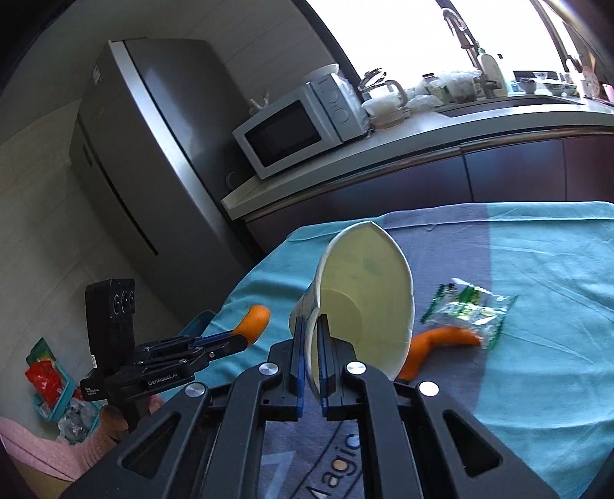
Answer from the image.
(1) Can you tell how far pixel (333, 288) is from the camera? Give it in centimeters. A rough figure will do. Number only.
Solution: 15
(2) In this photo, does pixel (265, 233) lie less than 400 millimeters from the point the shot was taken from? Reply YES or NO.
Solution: NO
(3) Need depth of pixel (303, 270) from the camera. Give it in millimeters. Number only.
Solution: 373
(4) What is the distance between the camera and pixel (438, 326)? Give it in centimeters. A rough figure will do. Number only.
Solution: 17
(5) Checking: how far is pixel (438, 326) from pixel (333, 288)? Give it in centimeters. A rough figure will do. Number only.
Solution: 10
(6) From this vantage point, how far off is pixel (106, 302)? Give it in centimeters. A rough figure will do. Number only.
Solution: 13
